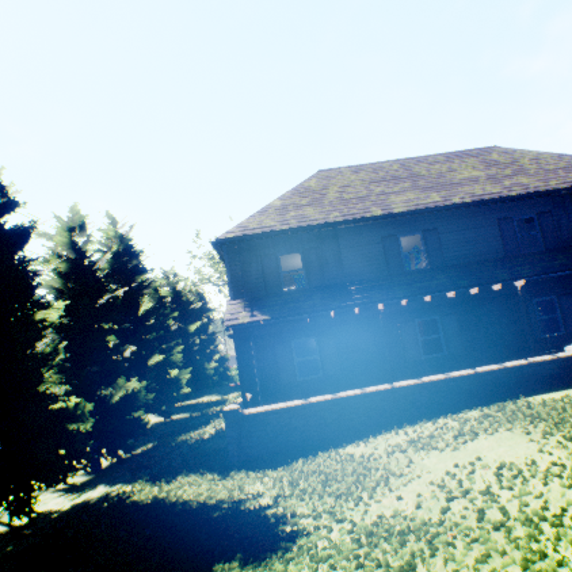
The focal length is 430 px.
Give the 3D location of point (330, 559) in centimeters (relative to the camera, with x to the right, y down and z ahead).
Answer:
(57, 347, 548)

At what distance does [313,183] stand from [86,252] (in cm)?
1098

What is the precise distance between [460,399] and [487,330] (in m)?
6.40

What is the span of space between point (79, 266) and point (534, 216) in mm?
19084

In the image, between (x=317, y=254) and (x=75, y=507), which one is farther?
(x=317, y=254)

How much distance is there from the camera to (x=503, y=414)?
9908mm

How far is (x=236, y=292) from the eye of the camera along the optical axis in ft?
56.7

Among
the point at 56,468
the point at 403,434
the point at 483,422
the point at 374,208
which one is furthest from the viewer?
the point at 374,208

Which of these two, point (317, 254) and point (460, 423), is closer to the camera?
point (460, 423)

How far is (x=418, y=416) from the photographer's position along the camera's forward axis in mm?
11536

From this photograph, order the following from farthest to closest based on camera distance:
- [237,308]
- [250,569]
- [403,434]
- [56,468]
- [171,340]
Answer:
[171,340] > [237,308] > [56,468] > [403,434] > [250,569]

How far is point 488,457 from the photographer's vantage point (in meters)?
7.63

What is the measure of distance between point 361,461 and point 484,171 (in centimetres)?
1652

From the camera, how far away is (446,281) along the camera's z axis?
16.5 metres

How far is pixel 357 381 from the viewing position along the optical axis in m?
16.8

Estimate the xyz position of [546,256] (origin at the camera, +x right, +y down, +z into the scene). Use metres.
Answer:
(10.64, -1.18, 17.11)

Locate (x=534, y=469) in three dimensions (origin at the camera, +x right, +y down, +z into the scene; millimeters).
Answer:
(3885, 2863, 6558)

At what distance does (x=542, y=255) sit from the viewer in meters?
17.2

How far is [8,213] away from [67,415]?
259 inches

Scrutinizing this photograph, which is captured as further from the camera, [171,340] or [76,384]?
[171,340]

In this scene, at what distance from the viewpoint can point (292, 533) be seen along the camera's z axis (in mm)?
6865

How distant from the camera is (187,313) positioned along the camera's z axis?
34984 millimetres

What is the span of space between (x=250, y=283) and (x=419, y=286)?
662cm
